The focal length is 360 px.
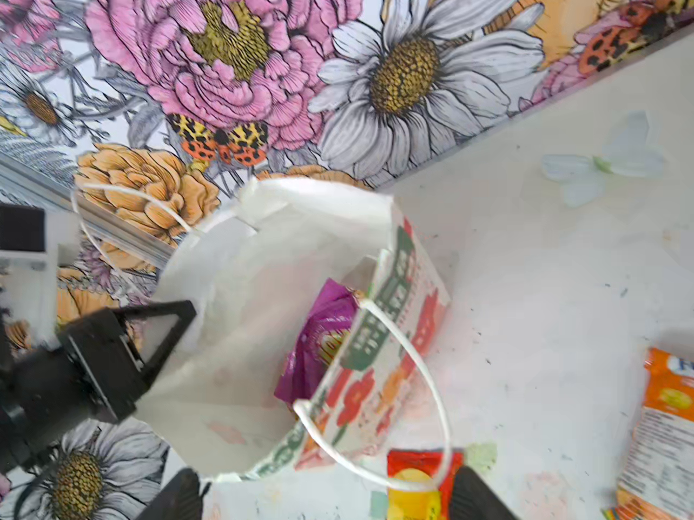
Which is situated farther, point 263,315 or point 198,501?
point 263,315

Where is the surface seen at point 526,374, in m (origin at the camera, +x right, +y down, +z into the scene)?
(0.177, 0.108, 0.370)

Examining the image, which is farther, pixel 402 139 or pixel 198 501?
pixel 402 139

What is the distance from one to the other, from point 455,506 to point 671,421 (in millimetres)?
274

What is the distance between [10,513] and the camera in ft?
1.65

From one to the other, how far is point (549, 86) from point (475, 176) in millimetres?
142

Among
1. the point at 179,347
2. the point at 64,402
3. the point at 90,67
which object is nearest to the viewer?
the point at 64,402

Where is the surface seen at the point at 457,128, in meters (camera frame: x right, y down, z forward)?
(0.162, -0.180, 0.564)

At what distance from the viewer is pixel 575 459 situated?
31.9 centimetres

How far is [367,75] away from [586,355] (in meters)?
0.40

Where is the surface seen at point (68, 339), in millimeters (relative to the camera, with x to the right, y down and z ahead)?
(-170, 46, 208)

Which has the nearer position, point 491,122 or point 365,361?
point 365,361

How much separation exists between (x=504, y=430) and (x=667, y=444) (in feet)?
0.41

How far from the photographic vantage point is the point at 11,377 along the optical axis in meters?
0.20

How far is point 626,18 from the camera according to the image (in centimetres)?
45.0

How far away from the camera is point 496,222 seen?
467 mm

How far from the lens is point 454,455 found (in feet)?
1.22

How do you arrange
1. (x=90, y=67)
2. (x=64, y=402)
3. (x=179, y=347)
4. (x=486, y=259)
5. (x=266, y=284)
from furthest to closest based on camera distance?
(x=90, y=67), (x=486, y=259), (x=266, y=284), (x=179, y=347), (x=64, y=402)

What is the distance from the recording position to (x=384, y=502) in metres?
0.39

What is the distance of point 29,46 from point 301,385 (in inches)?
21.66

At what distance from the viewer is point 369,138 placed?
1.897 ft

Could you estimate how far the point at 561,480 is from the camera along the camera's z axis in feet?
1.04

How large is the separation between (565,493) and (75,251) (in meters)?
0.43
